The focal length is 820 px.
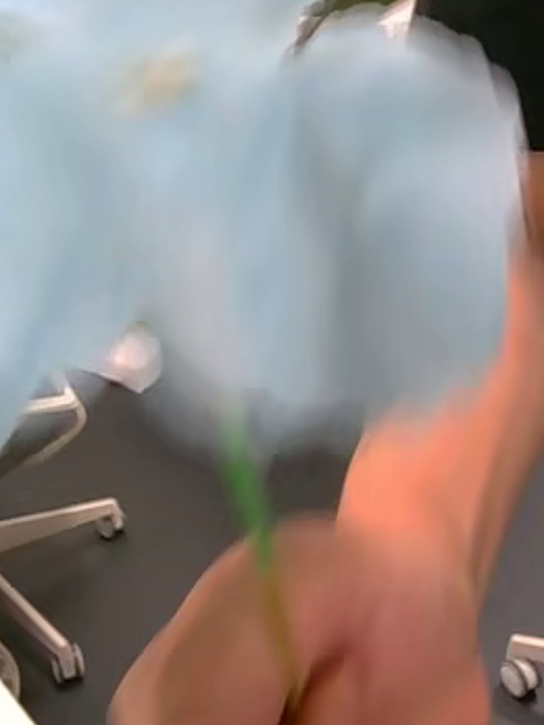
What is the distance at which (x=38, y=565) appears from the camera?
6.350 feet

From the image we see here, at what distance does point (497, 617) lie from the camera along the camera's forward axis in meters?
1.663

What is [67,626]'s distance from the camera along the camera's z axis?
1780 mm

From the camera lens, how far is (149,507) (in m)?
2.084

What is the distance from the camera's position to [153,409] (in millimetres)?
2488

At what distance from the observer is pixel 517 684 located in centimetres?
150.2

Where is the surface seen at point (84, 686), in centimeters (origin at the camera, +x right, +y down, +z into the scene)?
(-36.5, 62.2, 165.5)

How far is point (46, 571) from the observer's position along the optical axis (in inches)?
75.63

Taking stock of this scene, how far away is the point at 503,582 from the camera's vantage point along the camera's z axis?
5.703ft

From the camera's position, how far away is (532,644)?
4.849 ft
